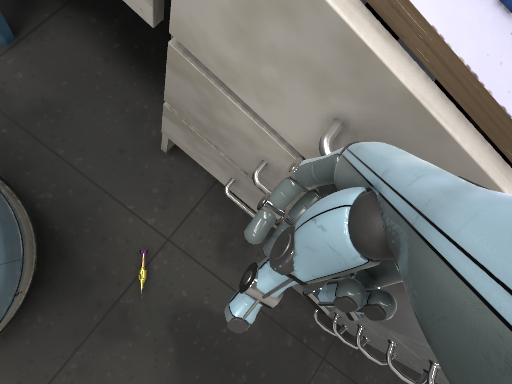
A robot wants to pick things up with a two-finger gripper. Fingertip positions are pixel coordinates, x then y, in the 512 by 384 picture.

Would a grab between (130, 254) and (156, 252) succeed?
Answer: No

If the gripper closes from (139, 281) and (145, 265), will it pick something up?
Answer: No

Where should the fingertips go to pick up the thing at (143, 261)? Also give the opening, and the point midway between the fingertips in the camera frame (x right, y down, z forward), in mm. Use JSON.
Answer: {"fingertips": [[133, 273], [150, 273]], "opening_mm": 42, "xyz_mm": [-297, 214, 798]}

